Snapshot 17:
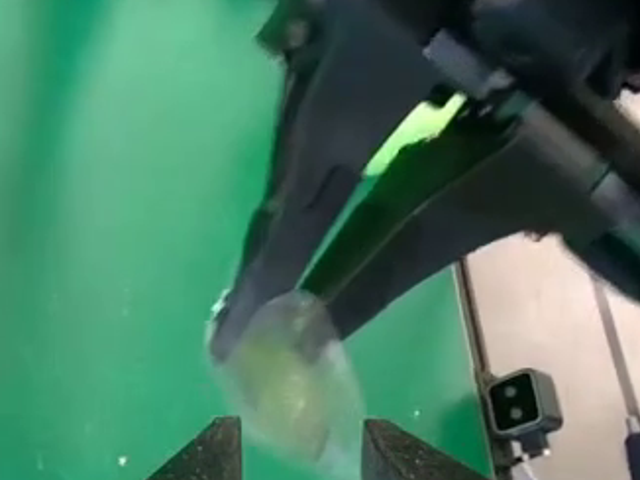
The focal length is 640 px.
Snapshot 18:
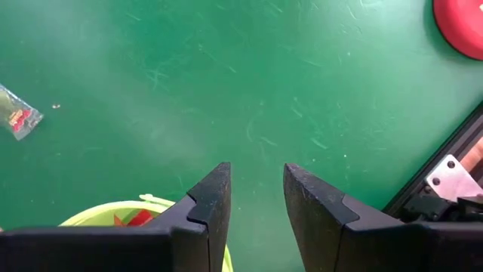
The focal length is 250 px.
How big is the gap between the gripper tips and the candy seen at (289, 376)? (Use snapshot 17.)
2.0 centimetres
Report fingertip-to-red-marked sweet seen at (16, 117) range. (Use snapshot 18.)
30.6 centimetres
